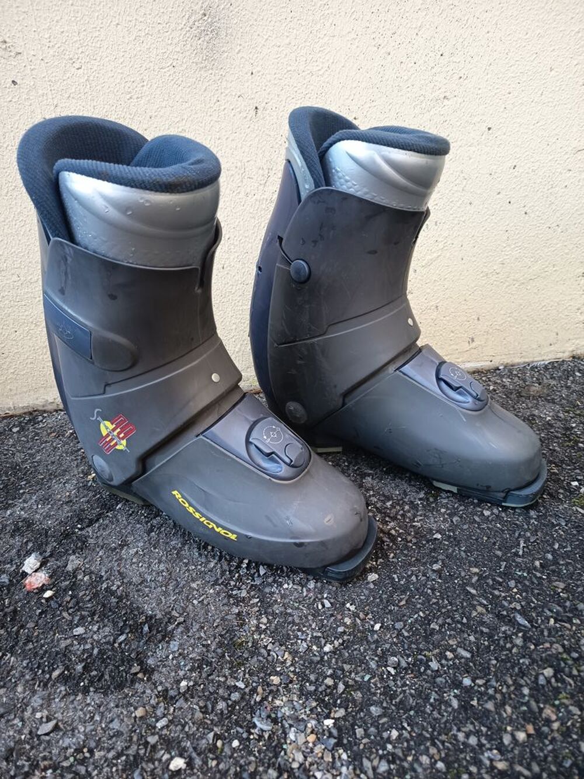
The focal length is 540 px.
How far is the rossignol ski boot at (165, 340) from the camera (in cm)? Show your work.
Edges: (70, 117), (267, 564)
True size ≈ 39.2 cm
Size in the image = √((267 - 70)² + (564 - 117)²) = 488 px
Distance = focal length · true size / size in the image = 540 · 39.2 / 488 = 43.4 cm
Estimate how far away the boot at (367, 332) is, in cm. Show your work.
Edges: (324, 108), (440, 488)
True size ≈ 37.6 cm
Size in the image = √((440 - 324)² + (488 - 108)²) = 397 px
Distance = focal length · true size / size in the image = 540 · 37.6 / 397 = 51.1 cm
